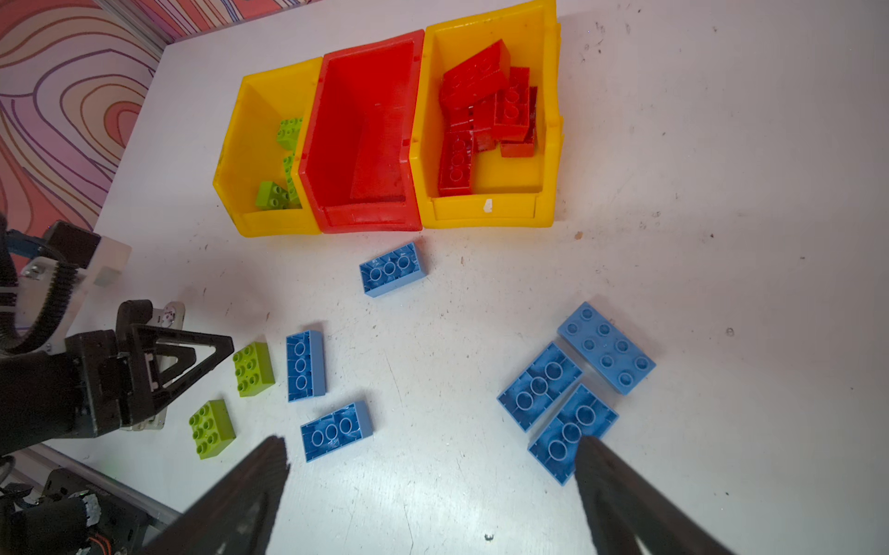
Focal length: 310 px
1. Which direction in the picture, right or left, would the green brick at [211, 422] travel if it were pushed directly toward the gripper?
right
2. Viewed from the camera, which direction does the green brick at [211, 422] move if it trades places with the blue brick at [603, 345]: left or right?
right
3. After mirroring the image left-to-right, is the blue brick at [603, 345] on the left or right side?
left
